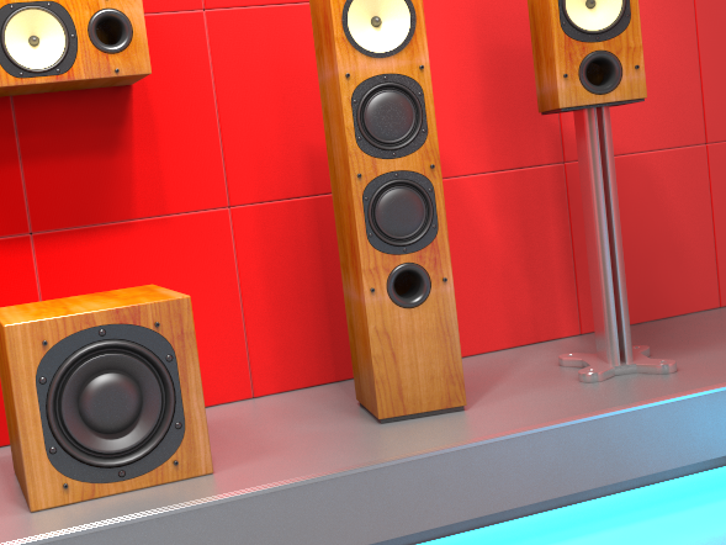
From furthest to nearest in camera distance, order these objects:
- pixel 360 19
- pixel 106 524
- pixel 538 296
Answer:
pixel 538 296 → pixel 360 19 → pixel 106 524

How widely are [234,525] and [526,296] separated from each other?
4.55 ft

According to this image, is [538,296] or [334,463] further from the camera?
[538,296]

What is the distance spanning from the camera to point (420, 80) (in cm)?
237

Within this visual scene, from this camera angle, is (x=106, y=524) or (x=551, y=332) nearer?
(x=106, y=524)

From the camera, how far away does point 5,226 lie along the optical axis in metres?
2.57

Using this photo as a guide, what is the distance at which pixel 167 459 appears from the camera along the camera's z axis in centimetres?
212

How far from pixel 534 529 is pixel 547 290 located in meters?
0.94

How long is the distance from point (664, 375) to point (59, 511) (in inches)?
55.3

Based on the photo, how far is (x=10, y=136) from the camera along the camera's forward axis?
2.56m

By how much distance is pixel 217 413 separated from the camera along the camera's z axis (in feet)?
8.87

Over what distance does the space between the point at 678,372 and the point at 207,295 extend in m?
1.16

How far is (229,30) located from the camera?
2.75 meters

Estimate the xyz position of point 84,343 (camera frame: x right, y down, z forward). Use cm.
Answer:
(-53, 13, 205)

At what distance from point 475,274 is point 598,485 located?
2.93 ft

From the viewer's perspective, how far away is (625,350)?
2.65 meters

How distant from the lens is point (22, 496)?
84.7 inches

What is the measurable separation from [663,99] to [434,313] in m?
1.27

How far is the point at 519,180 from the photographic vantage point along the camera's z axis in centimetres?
310

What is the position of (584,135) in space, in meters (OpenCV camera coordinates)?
(0.53, -0.33, 2.63)

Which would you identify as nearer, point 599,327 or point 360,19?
point 360,19

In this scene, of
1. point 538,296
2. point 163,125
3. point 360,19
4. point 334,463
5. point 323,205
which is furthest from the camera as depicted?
point 538,296

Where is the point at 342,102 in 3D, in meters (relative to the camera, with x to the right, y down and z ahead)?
(-0.05, -0.36, 2.34)
